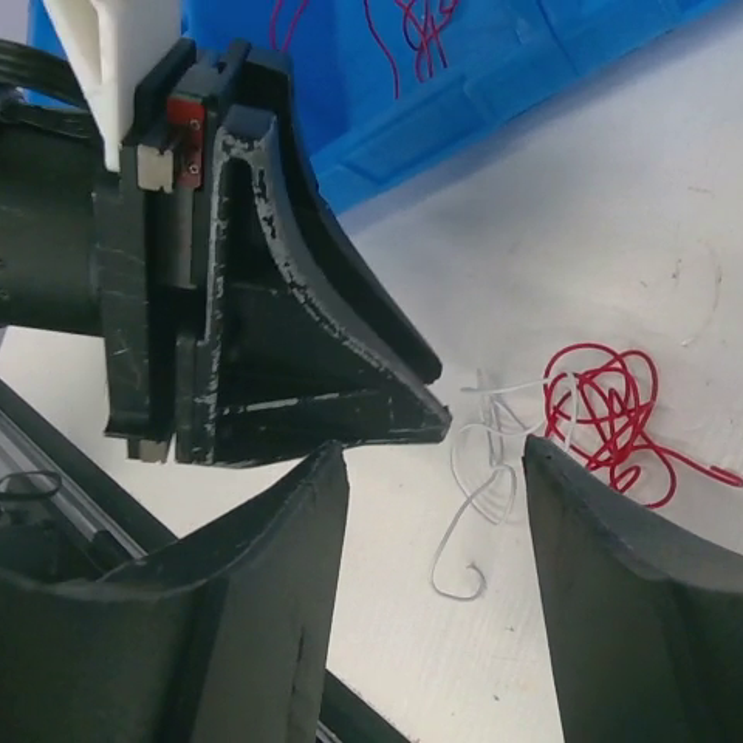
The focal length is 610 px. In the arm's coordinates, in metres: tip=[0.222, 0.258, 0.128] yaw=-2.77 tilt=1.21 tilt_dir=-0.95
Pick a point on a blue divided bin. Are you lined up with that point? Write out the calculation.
Blue divided bin: at (469, 93)
Spot straight below the gripper: (599, 483)
Error right in the picture ≈ -0.025 m
Error up in the picture ≈ 0.161 m
Picture right, in the arm's axes = (cos(yaw), sin(yaw)) = (cos(-2.77), sin(-2.77)) = (-0.932, -0.363)
Picture up, in the arm's axes = (-sin(yaw), cos(yaw)) = (0.363, -0.932)
Move = error right · picture right + error up · picture up = -0.025 · (-0.932, -0.363) + 0.161 · (0.363, -0.932) = (0.082, -0.141) m
Goal = tip + move = (0.222, 0.258) + (0.082, -0.141) = (0.304, 0.117) m
Distance to move = √(0.082² + (-0.141)²) = 0.163 m
Lined up (within 0.02 m)? 0.163 ≥ 0.02, so no
